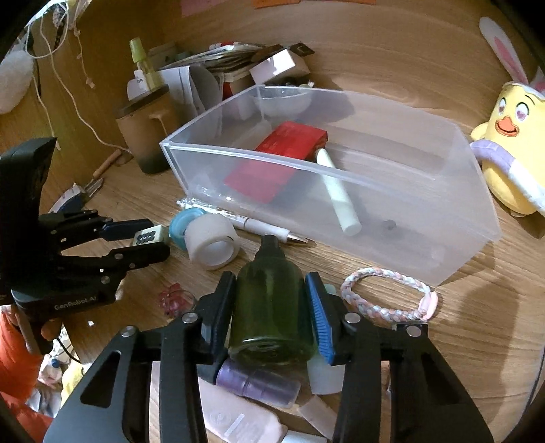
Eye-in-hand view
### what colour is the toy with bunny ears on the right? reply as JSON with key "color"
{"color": "yellow"}

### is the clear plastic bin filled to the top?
No, it's mostly empty.

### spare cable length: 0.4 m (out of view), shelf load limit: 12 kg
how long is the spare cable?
The spare cable is 0.4 m long.

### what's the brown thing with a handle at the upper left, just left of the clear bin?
a brown mug

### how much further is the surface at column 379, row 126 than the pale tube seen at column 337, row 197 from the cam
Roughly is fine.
82mm.

